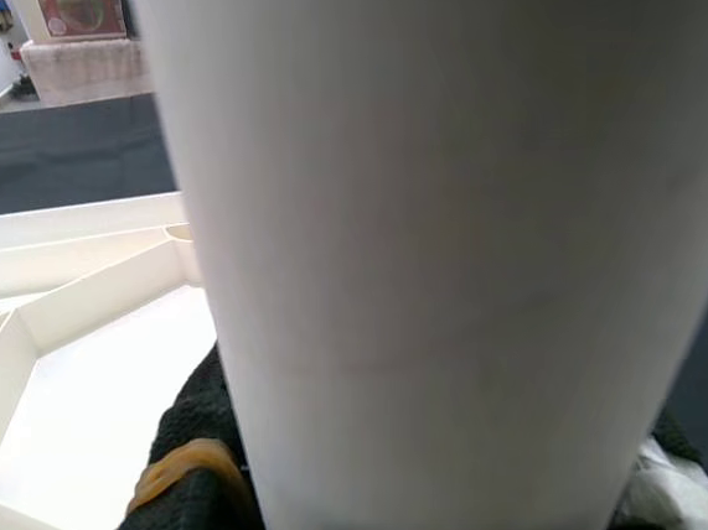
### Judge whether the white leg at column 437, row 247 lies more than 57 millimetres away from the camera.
No

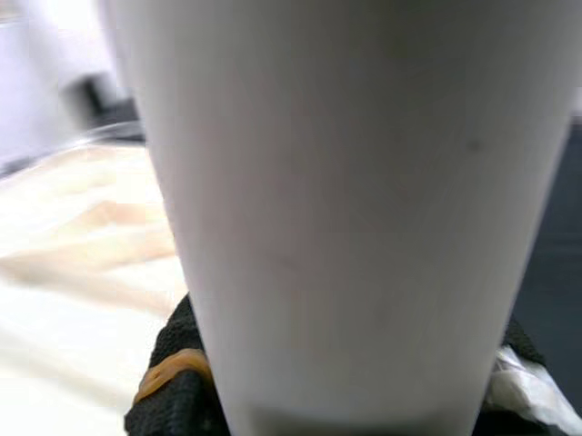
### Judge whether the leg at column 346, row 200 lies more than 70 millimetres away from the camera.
No

